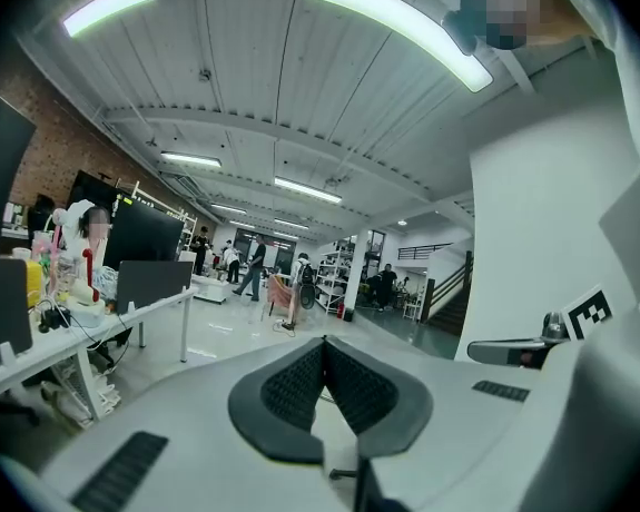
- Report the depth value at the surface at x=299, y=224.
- approximately 17.3 feet
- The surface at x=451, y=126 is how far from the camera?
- approximately 4.0 feet
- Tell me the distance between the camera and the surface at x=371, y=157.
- approximately 7.0 feet
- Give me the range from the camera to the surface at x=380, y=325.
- approximately 11.1 feet
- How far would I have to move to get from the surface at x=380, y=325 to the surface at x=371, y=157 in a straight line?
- approximately 10.6 feet
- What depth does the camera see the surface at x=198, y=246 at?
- approximately 13.3 feet
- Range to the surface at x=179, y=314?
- approximately 7.0 feet
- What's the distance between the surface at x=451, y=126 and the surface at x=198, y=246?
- approximately 18.4 feet
